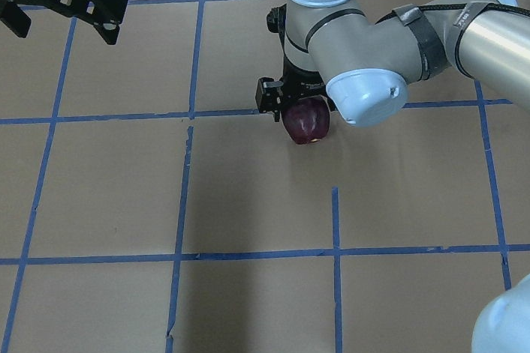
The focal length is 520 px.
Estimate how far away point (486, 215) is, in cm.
79.8
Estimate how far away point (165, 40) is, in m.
0.957
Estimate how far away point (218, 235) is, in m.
0.803
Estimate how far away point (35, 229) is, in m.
0.828
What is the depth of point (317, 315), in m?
0.748
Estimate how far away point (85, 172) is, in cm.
86.4
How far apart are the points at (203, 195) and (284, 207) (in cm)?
13.0
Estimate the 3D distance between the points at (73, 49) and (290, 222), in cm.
52.3
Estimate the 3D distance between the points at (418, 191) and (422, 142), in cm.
8.1
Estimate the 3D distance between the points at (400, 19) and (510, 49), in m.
0.135
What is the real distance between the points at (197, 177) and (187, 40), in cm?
26.6
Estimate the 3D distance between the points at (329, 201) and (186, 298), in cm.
25.4
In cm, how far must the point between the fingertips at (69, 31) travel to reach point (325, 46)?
25.7
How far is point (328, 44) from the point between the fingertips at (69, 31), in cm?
26.0
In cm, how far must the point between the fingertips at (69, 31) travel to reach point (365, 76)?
29.8
